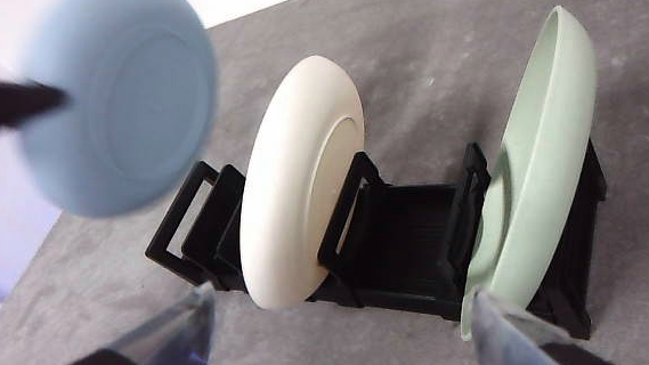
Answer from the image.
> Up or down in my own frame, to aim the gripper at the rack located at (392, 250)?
down
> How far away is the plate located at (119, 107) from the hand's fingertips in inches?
9.4 inches
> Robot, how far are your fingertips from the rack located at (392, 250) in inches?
12.6 inches
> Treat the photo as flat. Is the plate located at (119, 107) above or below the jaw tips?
above
